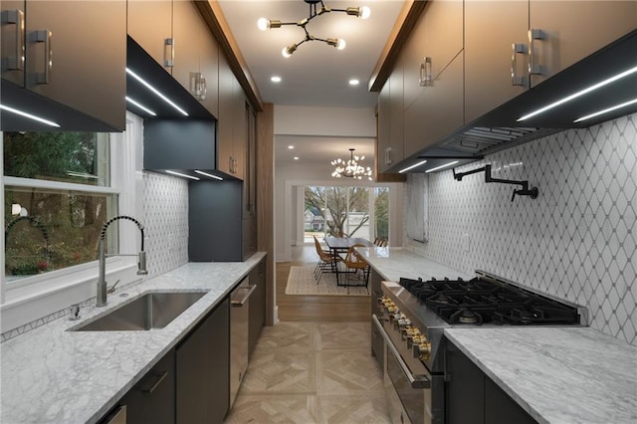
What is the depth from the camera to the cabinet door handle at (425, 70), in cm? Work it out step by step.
Opposite edges: (426, 56), (426, 86)
Real size parallel to the image plane ≈ 17.0 cm
Size in pixels = 86 − 56 = 30 px
Focal length ≈ 330 px
Depth = focal length × real size / size in pixels = 330 × 17.0 / 30 = 187.0 cm
